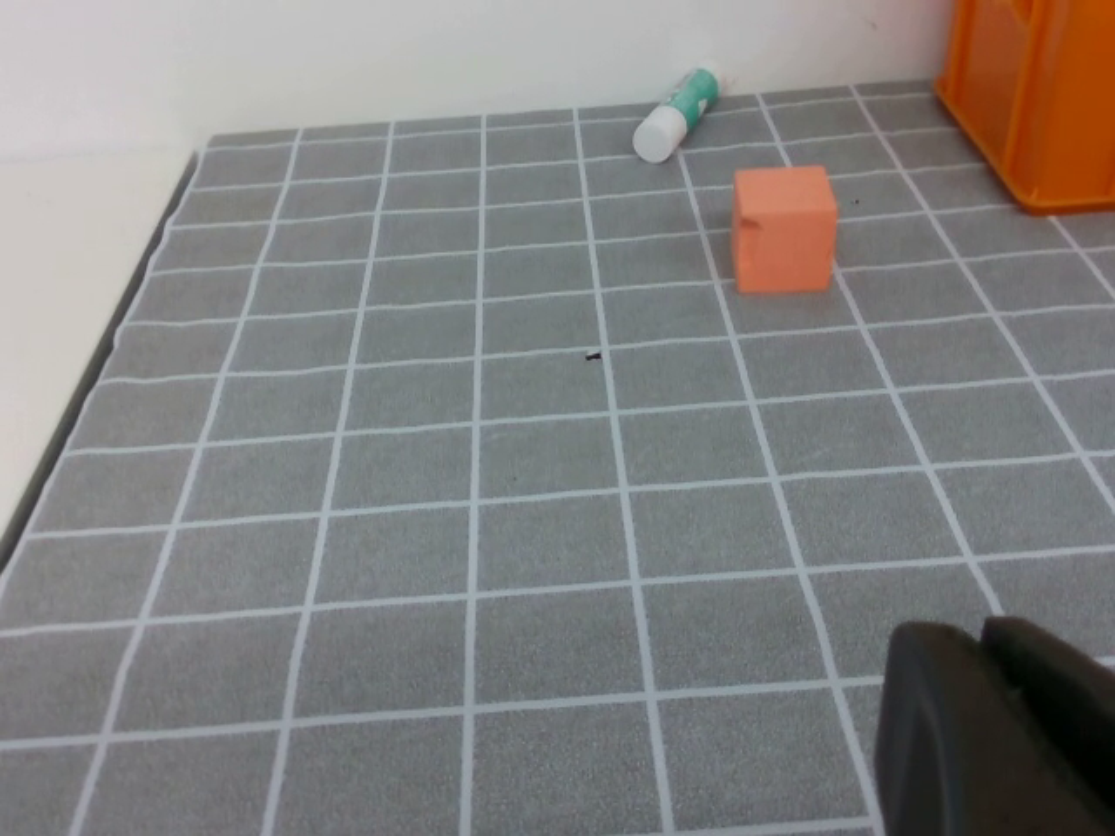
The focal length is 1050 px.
more distant of the small orange cube / the white-green tube ... the white-green tube
required jaw opening for the small orange cube ... 3.9 cm
camera range to the table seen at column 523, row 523 ... 34.0 cm
